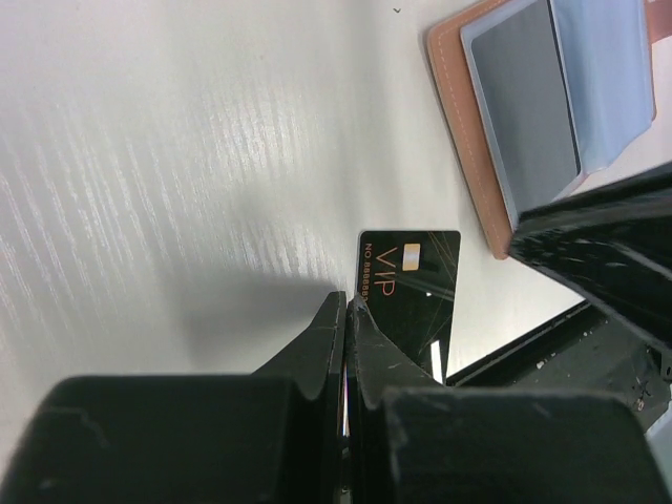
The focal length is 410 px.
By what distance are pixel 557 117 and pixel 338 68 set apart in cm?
11.5

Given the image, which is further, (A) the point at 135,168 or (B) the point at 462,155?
(B) the point at 462,155

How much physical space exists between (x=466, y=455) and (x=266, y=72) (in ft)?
0.399

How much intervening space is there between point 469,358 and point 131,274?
154 millimetres

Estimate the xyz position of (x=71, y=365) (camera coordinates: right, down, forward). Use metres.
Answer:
(-0.073, 0.031, 0.110)

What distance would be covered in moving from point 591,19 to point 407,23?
110 mm

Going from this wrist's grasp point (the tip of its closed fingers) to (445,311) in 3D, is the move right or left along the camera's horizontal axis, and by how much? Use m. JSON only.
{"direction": "right", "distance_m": 0.046}

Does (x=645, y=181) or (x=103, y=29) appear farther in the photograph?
(x=645, y=181)

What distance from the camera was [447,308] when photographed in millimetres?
184

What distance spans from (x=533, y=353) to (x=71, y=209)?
0.741 feet

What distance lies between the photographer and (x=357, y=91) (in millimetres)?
142

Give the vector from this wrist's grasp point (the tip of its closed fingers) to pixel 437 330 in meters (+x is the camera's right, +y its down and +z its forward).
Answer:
(0.042, 0.015, 0.034)

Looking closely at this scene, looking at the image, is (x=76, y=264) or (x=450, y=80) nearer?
(x=76, y=264)

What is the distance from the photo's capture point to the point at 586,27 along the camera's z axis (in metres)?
0.193

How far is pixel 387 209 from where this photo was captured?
15.7cm

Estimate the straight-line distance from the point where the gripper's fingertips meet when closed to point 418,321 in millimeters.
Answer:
43

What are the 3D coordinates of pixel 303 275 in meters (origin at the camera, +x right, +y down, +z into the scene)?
(-0.013, 0.008, 0.143)

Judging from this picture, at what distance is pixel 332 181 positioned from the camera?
0.468 ft

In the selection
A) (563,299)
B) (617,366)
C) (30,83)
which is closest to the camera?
(30,83)

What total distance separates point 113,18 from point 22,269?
0.067 metres

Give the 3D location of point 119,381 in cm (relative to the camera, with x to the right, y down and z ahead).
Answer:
(-1.9, 1.1, 3.4)

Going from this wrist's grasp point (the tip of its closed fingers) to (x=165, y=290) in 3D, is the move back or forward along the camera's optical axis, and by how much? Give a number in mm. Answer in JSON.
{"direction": "back", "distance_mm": 30}

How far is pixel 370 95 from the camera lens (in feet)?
0.475

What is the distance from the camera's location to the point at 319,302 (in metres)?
0.148

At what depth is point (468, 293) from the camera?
19.0 cm

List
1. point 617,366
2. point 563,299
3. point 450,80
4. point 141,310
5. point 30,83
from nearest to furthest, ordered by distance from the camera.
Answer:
point 30,83 → point 141,310 → point 450,80 → point 563,299 → point 617,366

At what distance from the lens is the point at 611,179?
0.238 metres
